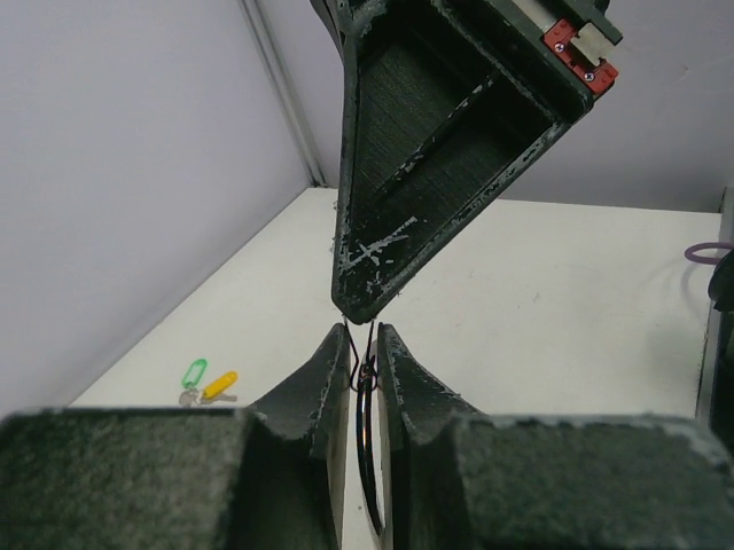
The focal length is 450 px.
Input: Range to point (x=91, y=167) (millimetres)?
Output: 630 millimetres.
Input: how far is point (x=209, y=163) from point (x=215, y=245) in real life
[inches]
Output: 6 inches.
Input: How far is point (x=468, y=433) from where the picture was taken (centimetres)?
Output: 4 centimetres.
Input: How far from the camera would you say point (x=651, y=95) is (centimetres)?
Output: 57 centimetres.
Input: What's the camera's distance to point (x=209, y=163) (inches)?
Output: 31 inches.
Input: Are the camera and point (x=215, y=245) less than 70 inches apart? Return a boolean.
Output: True
